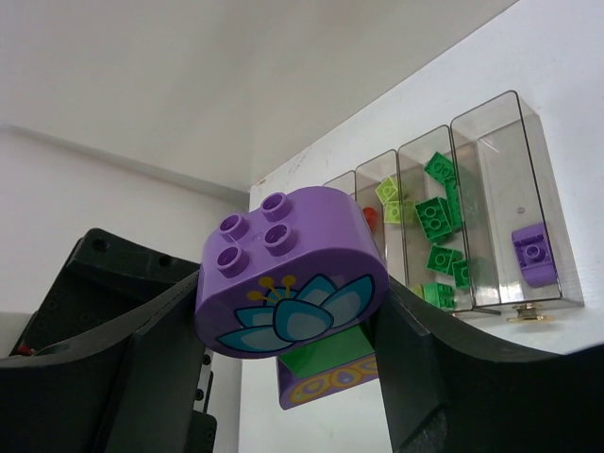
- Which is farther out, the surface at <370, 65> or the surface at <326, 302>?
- the surface at <370, 65>
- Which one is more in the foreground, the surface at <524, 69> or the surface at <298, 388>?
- the surface at <298, 388>
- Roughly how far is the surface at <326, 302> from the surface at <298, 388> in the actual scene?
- 0.054 m
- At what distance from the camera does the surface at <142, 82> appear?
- 0.602 m
